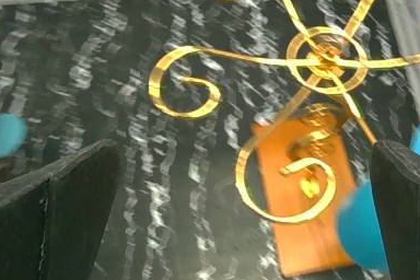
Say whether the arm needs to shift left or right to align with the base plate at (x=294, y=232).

Right, that's it.

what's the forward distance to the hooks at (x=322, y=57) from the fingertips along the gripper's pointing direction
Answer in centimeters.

13.9 cm or so.

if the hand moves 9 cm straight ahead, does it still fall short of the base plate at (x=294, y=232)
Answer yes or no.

Yes

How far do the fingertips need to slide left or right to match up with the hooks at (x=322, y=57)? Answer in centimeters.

Close to 5.0 cm right.

